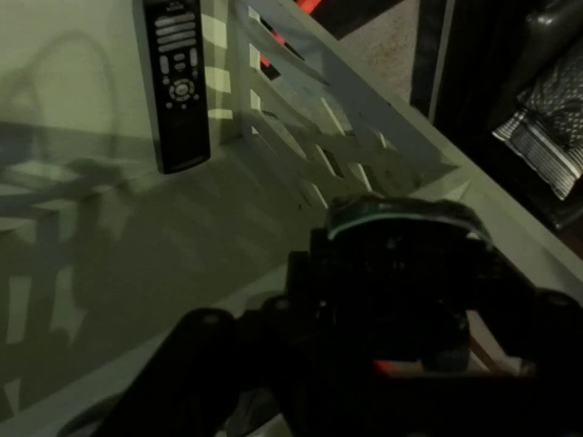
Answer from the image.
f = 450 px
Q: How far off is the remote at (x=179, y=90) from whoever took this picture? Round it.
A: 48cm
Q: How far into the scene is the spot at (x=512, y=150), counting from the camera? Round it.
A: 140cm
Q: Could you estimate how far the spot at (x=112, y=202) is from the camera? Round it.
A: 55cm
